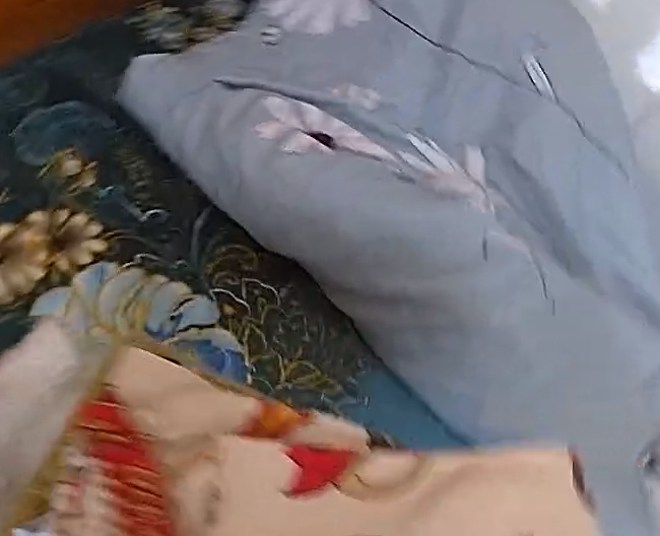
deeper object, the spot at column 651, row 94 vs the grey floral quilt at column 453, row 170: The spot at column 651, row 94
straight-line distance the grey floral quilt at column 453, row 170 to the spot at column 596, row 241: 227 millimeters
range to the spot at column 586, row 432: 642 millimeters
